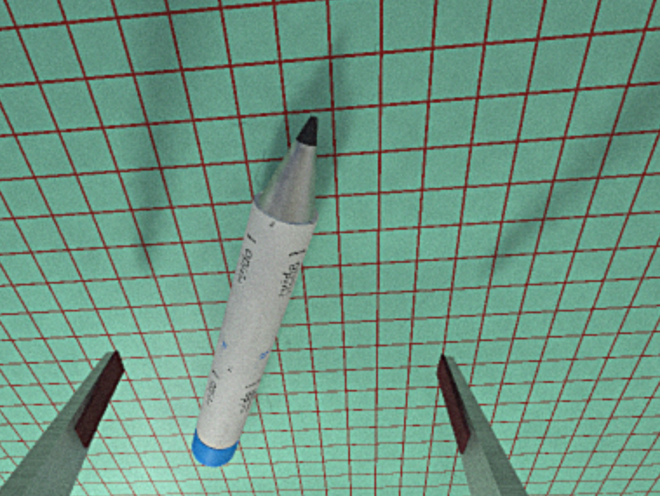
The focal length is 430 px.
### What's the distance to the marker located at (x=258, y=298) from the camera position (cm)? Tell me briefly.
It's about 11.4 centimeters away.

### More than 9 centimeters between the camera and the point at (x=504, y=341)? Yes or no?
Yes

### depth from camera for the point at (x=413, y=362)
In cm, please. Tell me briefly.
15.3 centimeters from the camera.

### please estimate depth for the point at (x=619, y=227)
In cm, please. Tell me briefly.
It's about 12.6 centimeters away.

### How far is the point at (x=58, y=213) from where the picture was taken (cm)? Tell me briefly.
I'd estimate 11.7 centimeters.

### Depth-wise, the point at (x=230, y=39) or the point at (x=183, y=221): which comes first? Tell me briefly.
The point at (x=230, y=39) is nearer.

